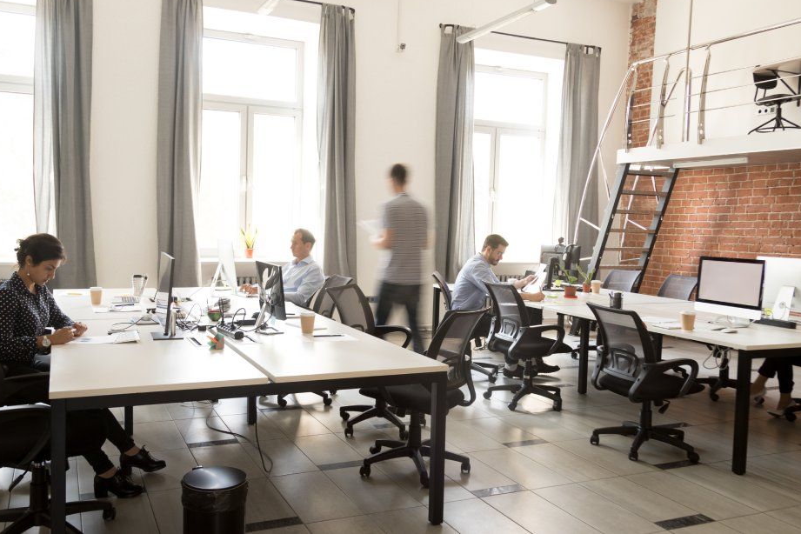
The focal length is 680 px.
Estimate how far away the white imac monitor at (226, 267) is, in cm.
464.1
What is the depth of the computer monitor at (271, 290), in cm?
370.7
